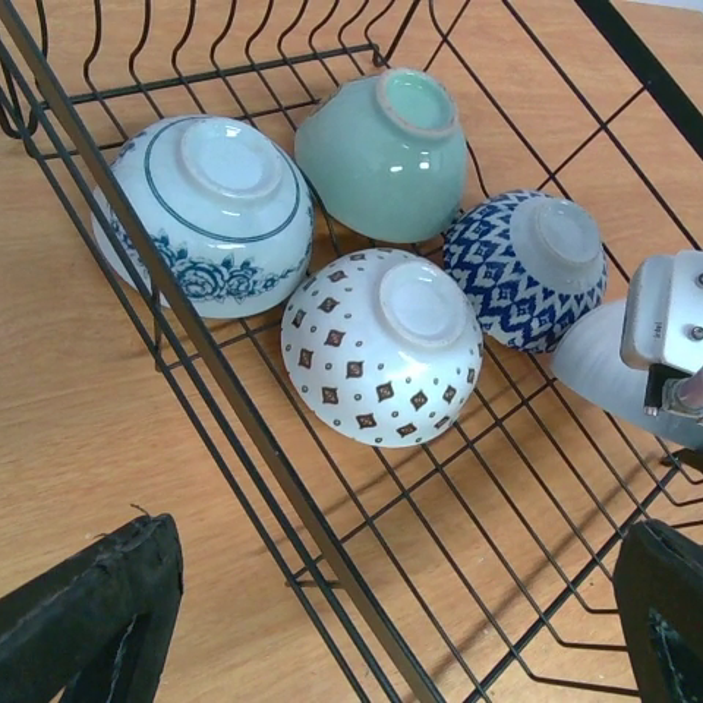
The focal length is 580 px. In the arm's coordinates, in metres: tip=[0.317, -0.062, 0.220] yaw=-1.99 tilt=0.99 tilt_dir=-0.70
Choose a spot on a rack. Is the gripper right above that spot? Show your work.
Rack: at (445, 564)
Where the gripper would land: (222, 608)
Gap right in the picture ≈ 0.118 m
Gap up in the picture ≈ 0.027 m
Picture right, in the arm's axes = (cos(yaw), sin(yaw)) = (cos(-1.99), sin(-1.99)) = (-0.407, -0.913)
Picture up, in the arm's axes = (-sin(yaw), cos(yaw)) = (0.913, -0.407)
Move = gap right × picture right + gap up × picture up = 0.118 × (-0.407, -0.913) + 0.027 × (0.913, -0.407) = (-0.023, -0.119) m
New position = tip + move = (0.317, -0.062) + (-0.023, -0.119) = (0.294, -0.181) m
Distance to move = √((-0.023)² + (-0.119)²) = 0.121 m
Lined up (within 0.02 m)? 0.121 ≥ 0.02, so no
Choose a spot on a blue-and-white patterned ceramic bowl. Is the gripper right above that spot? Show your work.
Blue-and-white patterned ceramic bowl: at (523, 255)
Where the gripper would land: (222, 608)
Gap right in the picture ≈ 0.133 m
Gap up in the picture ≈ 0.190 m
Picture right, in the arm's axes = (cos(yaw), sin(yaw)) = (cos(-1.99), sin(-1.99)) = (-0.407, -0.913)
Picture up, in the arm's axes = (-sin(yaw), cos(yaw)) = (0.913, -0.407)
Move = gap right × picture right + gap up × picture up = 0.133 × (-0.407, -0.913) + 0.190 × (0.913, -0.407) = (0.119, -0.199) m
New position = tip + move = (0.317, -0.062) + (0.119, -0.199) = (0.436, -0.261) m
Distance to move = √(0.119² + (-0.199)²) = 0.232 m
Lined up (within 0.02 m)? 0.232 ≥ 0.02, so no
